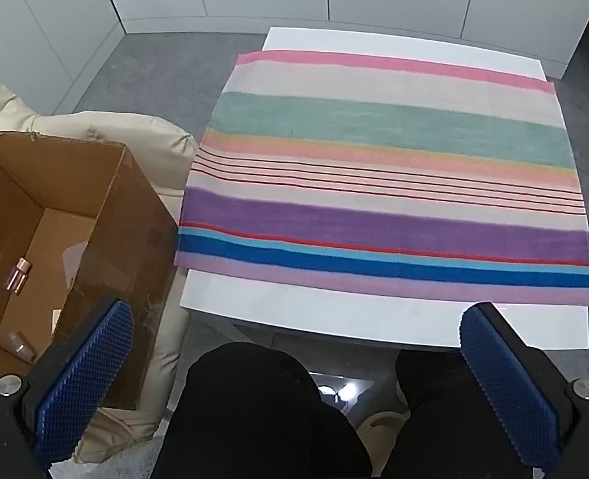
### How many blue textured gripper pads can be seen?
There are two blue textured gripper pads.

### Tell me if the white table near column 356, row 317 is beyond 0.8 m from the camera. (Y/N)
N

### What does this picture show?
A multicoloured striped cloth is spread over a white table, with an open cardboard box holding a few small items to the left and gripper fingers at the bottom.

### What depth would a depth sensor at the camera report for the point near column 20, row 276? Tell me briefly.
Approximately 0.540 m.

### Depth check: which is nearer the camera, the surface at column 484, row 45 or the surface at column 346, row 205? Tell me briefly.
The nearer one is the surface at column 346, row 205.

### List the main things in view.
Striped cloth, white table, cardboard box, gripper fingers

